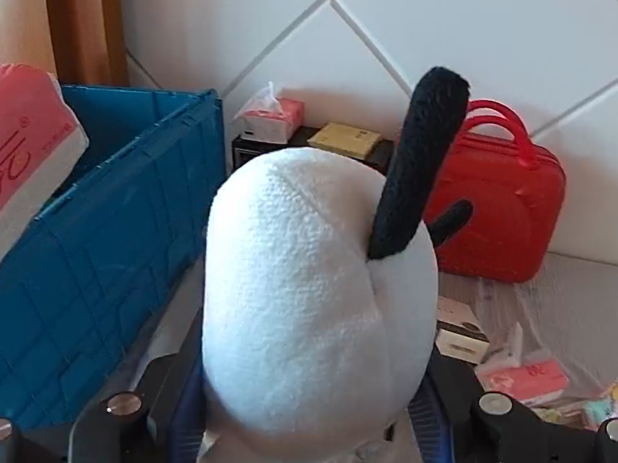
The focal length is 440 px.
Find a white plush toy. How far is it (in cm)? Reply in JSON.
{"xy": [319, 250], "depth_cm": 7.8}
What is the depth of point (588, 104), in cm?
66.3
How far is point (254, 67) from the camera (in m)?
0.840
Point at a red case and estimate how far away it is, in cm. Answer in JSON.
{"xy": [512, 182], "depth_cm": 63.3}
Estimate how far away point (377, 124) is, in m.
0.824
